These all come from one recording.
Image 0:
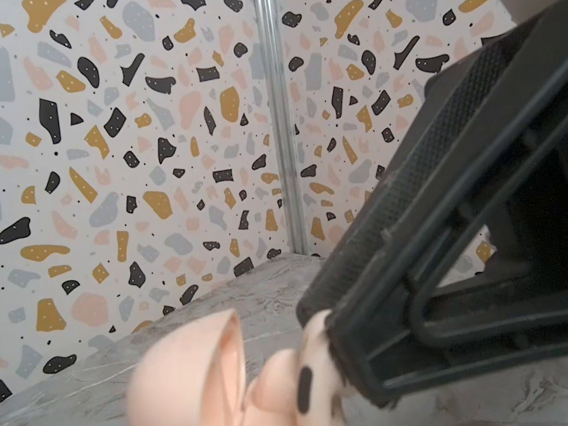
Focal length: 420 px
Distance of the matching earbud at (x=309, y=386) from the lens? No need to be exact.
Approx. 7 cm
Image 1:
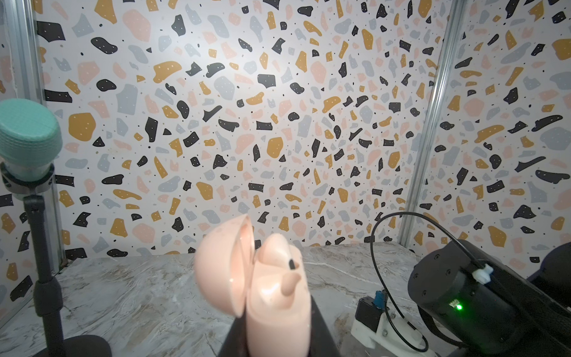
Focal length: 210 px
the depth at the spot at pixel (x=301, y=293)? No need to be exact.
Approx. 7 cm
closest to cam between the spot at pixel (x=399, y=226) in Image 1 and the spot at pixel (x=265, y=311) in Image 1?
The spot at pixel (x=265, y=311) in Image 1
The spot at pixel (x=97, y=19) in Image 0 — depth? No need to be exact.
Approx. 70 cm
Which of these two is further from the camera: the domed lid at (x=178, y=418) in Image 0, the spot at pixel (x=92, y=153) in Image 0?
The spot at pixel (x=92, y=153) in Image 0
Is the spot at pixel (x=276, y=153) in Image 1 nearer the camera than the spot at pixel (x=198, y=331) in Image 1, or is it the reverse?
The spot at pixel (x=198, y=331) in Image 1
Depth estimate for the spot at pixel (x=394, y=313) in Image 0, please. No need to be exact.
Approx. 7 cm
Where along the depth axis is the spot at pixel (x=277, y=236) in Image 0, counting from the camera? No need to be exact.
Approx. 102 cm
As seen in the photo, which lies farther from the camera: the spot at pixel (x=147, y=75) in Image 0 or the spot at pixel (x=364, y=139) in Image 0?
The spot at pixel (x=364, y=139) in Image 0
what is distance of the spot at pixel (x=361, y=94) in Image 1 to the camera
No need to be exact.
Approx. 76 cm
